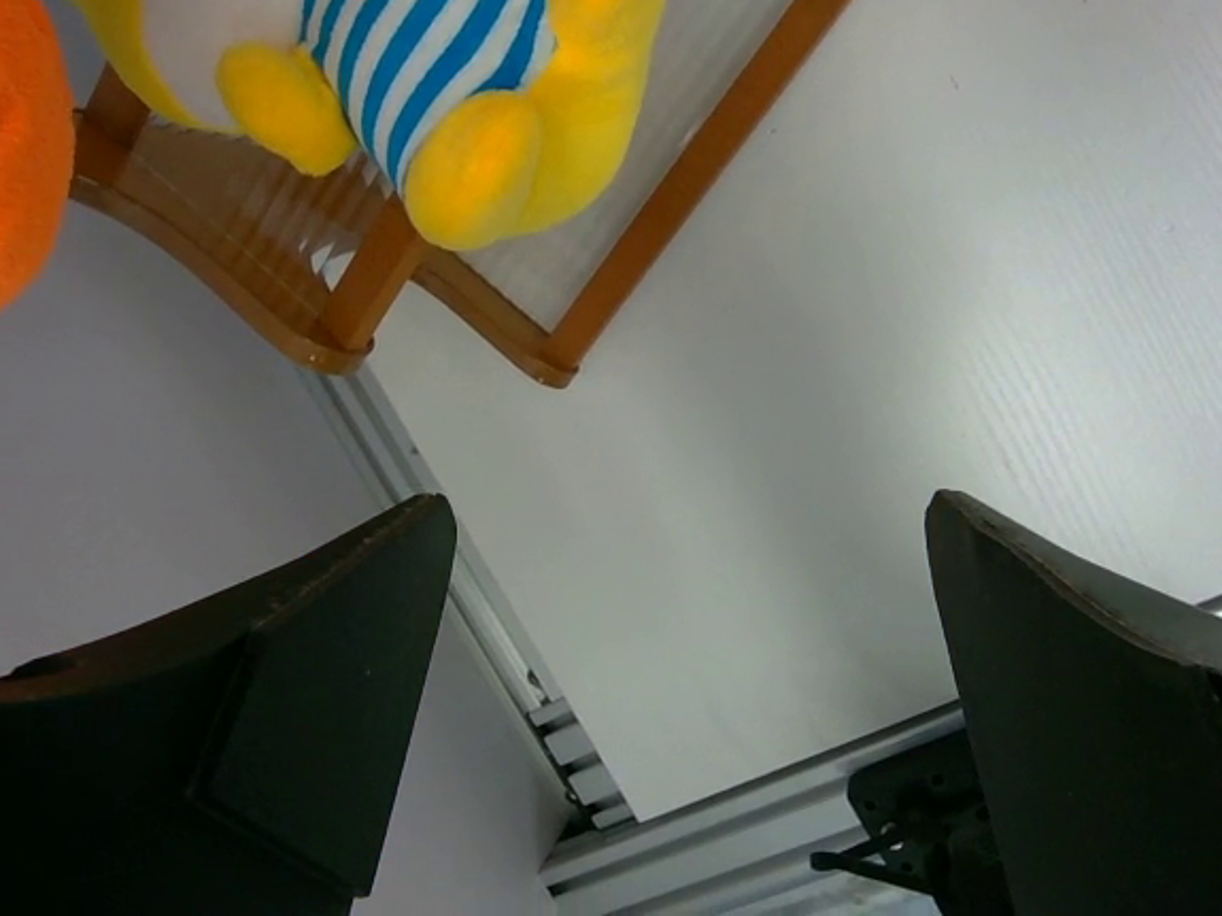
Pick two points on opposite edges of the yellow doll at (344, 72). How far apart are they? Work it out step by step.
True span ≈ 14.9 cm
Edges: (117, 72), (647, 72)
Span in pixels = 647 − 117 = 530 px
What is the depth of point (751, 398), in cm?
43.4
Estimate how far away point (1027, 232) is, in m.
0.386
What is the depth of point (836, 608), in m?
0.443
